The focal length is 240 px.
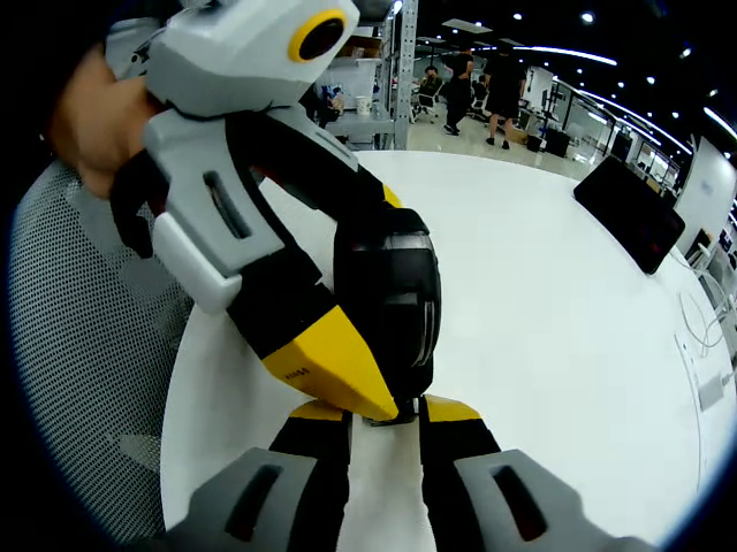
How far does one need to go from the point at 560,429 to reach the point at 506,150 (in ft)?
12.771

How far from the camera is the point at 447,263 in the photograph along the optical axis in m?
0.208

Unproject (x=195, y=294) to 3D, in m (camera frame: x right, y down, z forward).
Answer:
(-0.044, 0.003, 0.047)

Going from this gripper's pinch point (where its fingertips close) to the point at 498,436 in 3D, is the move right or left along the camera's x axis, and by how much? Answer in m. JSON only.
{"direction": "right", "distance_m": 0.068}

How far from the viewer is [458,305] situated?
0.178 metres

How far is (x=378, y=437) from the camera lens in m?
0.117

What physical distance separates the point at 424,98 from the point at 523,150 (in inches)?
75.35

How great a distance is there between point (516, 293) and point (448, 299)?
65 millimetres

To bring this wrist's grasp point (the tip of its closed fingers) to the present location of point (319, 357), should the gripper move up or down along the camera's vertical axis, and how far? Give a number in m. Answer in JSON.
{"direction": "up", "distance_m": 0.042}

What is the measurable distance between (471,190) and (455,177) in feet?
0.133

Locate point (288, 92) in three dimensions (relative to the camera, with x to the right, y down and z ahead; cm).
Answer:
(-4.2, -8.9, 8.3)

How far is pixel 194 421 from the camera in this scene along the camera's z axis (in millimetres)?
108

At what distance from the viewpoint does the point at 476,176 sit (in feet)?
1.124

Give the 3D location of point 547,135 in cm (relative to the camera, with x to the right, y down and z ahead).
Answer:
(315.0, -273.6, 308.6)

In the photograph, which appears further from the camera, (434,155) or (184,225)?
(434,155)

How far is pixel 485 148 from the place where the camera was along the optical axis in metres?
2.769

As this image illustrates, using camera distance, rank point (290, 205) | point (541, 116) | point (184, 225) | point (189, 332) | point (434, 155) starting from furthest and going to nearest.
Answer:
point (541, 116), point (434, 155), point (290, 205), point (189, 332), point (184, 225)

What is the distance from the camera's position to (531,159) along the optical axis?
9.074 ft

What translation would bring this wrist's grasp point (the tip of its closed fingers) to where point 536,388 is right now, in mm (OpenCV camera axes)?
(105, 11, 5)

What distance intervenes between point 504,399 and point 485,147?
11.792 ft

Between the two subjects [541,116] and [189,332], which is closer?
[189,332]

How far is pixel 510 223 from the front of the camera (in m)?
0.257

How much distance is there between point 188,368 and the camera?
0.133m

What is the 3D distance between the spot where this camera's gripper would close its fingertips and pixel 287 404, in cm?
5.9

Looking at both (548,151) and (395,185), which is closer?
(395,185)

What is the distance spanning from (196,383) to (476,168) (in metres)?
0.468

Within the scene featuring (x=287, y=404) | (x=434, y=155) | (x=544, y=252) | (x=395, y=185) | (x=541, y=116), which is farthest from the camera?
(x=541, y=116)
